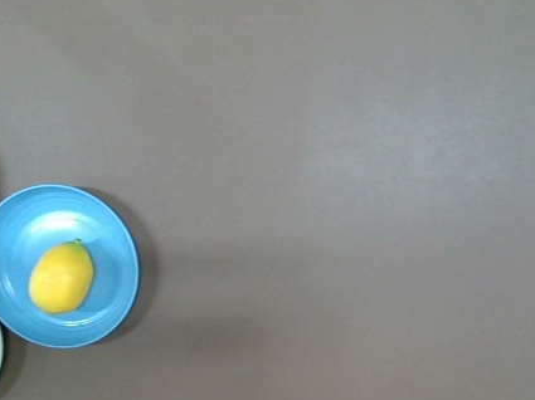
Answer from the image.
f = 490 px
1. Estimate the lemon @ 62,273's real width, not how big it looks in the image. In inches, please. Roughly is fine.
3 in
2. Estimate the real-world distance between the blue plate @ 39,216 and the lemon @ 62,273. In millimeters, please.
99 mm
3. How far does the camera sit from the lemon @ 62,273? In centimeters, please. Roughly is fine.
55 cm
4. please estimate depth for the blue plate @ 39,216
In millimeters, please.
597 mm
